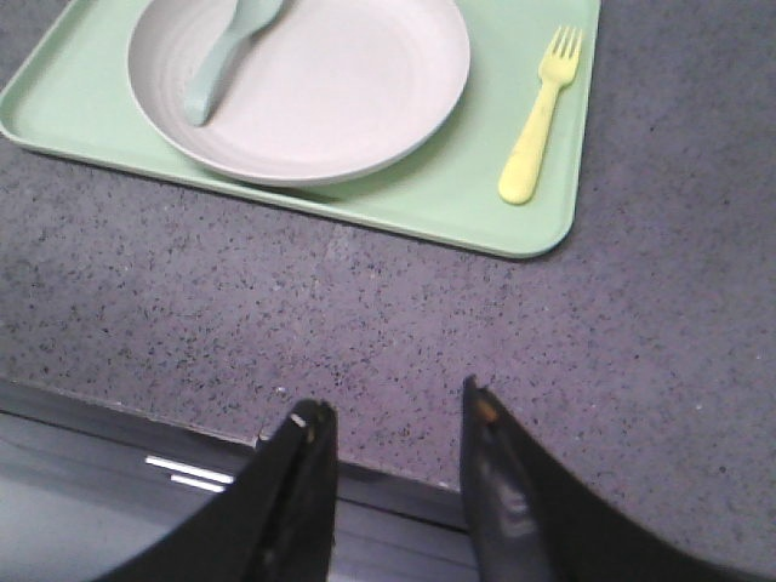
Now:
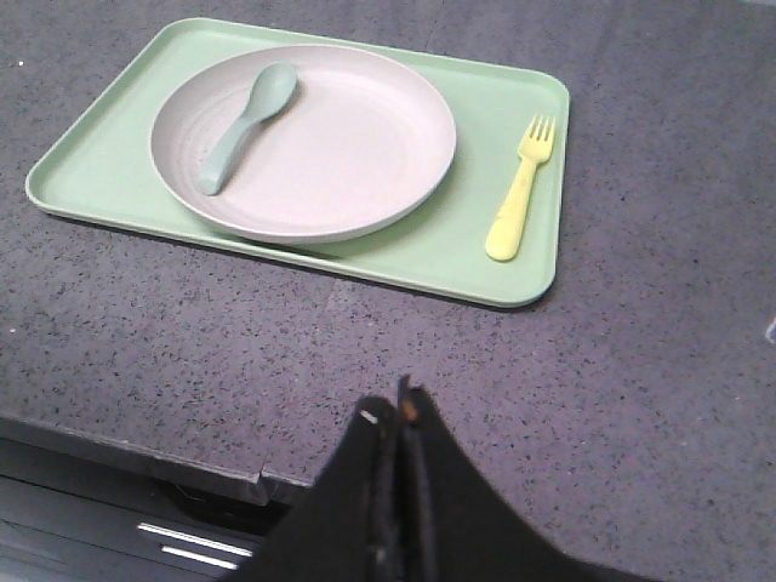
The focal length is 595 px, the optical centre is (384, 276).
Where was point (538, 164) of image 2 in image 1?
[561, 87]
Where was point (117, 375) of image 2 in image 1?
[106, 331]
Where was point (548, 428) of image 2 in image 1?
[557, 390]
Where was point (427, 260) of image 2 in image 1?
[434, 202]
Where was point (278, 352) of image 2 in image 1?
[275, 306]
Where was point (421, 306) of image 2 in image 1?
[427, 255]
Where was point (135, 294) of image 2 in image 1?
[121, 240]
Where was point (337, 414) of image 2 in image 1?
[337, 374]
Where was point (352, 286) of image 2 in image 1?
[353, 233]
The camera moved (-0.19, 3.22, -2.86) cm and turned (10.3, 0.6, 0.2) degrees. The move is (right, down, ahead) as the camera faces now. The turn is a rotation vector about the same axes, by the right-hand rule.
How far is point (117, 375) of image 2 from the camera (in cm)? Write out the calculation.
In image 1: (106, 331)
Lens distortion: small
With the camera's turn undone = (106, 331) rotated by (-10.3, -0.6, -0.2) degrees = (89, 444)
Shift in y = 444 − 375 = 69 px
Pixels from centre = 444 − 276 = 168 px
Depth = (focal length × move down − pixels from centre × move ahead) / shift = (595 × 3.22 − 168 × (-2.86)) / 69 = (1915.9 − (-480.48)) / 69 = 2396.38 / 69 = 34.7 cm
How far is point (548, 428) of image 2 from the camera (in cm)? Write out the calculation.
In image 1: (557, 390)
Lens distortion: small
With the camera's turn undone = (557, 390) rotated by (-10.3, -0.6, -0.2) degrees = (560, 505)
Shift in y = 505 − 428 = 77 px
Pixels from centre = 505 − 276 = 229 px
Depth = (focal length × move down − pixels from centre × move ahead) / shift = (595 × 3.22 − 229 × (-2.86)) / 77 = (1915.9 − (-654.94)) / 77 = 2570.84 / 77 = 33.4 cm
